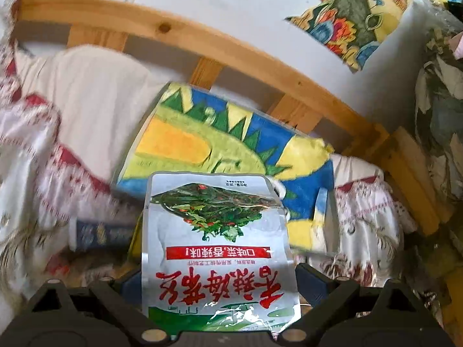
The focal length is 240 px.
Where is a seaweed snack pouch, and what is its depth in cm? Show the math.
Pixel: (218, 266)
Edge pixels: (142, 253), (290, 252)
Span in the image = √((290 - 142)² + (253 - 252)²) = 148 px
Physical span ≈ 8.8 cm
Depth = focal length · physical span / span in the image = 240 · 8.8 / 148 = 14.3 cm
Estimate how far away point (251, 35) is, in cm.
39.3
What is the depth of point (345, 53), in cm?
42.1
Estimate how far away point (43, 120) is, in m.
0.218
